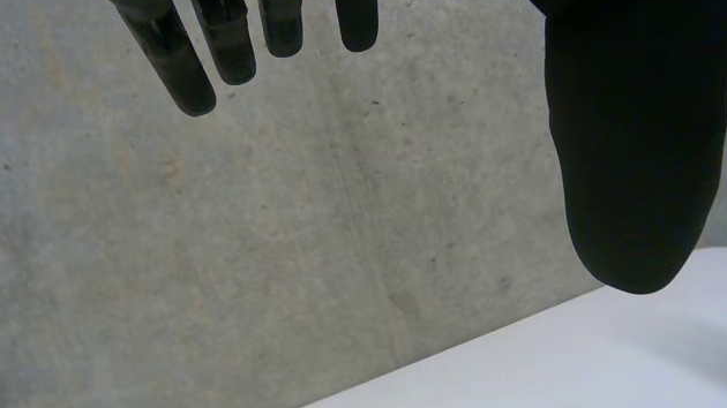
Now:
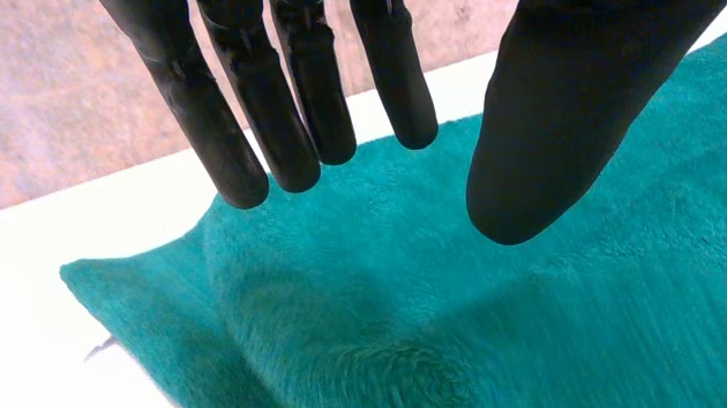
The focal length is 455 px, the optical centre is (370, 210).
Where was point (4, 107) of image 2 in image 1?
[103, 401]
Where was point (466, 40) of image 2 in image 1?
[510, 305]
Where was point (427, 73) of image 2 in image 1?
[474, 338]
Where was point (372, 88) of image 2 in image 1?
[422, 357]
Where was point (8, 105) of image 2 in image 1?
[107, 398]
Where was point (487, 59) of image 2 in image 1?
[531, 325]
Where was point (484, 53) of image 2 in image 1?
[528, 314]
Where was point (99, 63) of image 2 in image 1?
[184, 358]
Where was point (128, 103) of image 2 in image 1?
[204, 389]
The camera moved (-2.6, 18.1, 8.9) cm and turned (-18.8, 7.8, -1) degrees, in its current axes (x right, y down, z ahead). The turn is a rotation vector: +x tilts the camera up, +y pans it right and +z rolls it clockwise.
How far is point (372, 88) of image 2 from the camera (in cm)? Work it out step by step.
In image 1: (422, 357)
Lens distortion: small
With the camera's turn undone = (422, 357) rotated by (18.8, -7.8, 1) degrees = (357, 203)
Parallax in y = 203 - 88 = 115 px
Pixels from centre = 203 - 210 = -7 px
Depth = (focal length × move down - pixels from centre × move ahead) / parallax = (455 × 18.1 - (-7) × 8.9) / 115 = (8235.5 - (-62.3)) / 115 = 8297.8 / 115 = 72.2 cm
